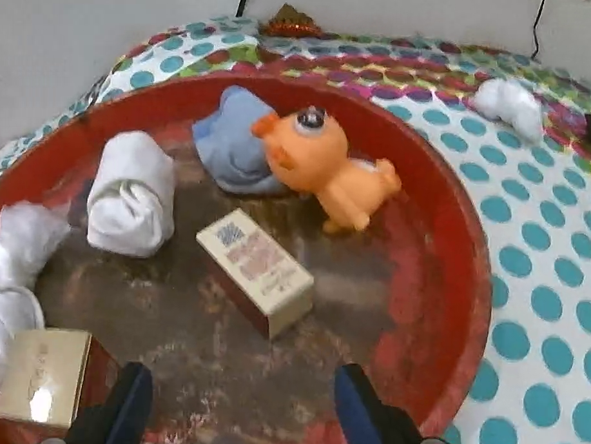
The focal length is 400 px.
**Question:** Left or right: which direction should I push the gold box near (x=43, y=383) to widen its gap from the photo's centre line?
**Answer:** left

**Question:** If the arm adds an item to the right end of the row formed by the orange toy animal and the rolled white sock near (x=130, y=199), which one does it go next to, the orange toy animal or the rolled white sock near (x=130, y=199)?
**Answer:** the orange toy animal

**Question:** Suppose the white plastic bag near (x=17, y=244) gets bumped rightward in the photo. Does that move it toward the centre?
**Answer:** yes

